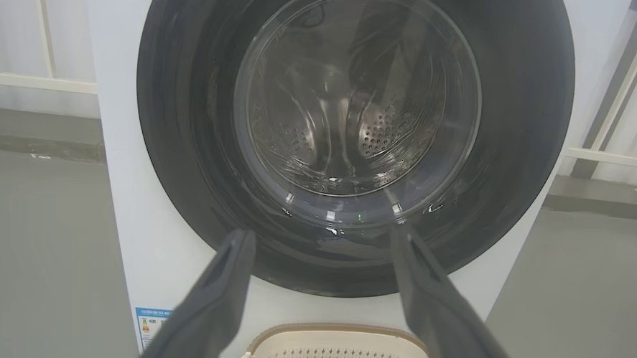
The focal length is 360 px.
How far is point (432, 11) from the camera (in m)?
0.372
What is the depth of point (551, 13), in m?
0.347
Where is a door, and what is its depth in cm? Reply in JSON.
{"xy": [519, 101], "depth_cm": 40.1}
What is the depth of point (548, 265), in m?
1.071
